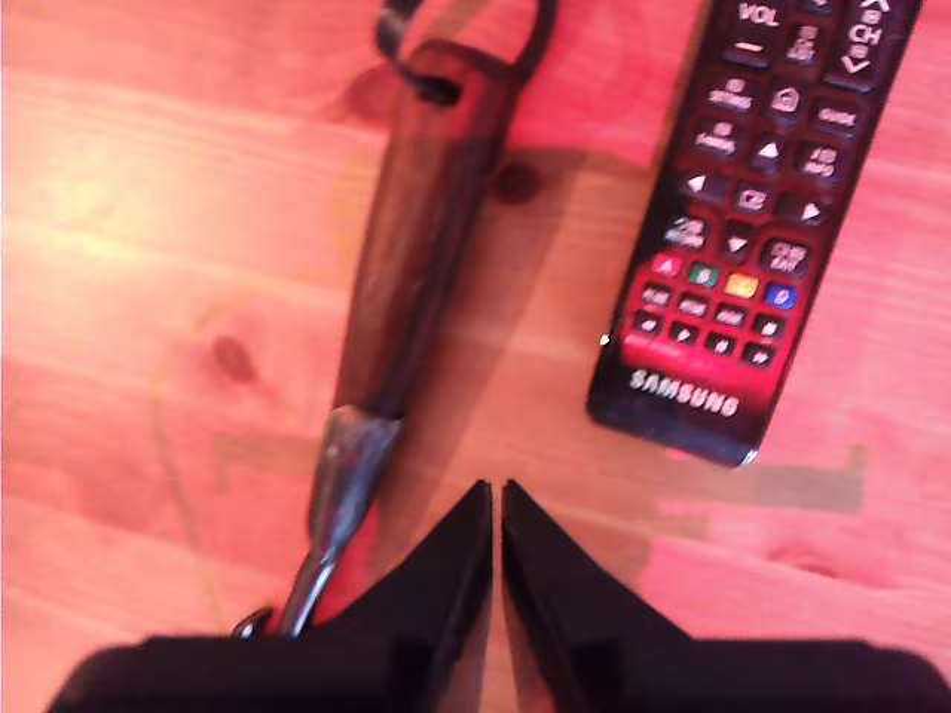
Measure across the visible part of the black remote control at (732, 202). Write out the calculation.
Physical size ≈ 4.3 cm
Edges: (659, 178), (835, 236)
Size in pixels = √((835 − 659)² + (236 − 178)²) = 185 px
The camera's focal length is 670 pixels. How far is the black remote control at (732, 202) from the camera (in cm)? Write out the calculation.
Depth = focal length × physical size ÷ size in pixels = 670 × 4.3 ÷ 185 = 15.6 cm
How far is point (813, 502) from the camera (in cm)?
19.0
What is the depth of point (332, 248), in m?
0.208
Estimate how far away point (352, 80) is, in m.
0.202
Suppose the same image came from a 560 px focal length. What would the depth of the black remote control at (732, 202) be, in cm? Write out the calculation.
Depth = focal length × physical size ÷ size in pixels = 560 × 4.3 ÷ 185 = 13.0 cm
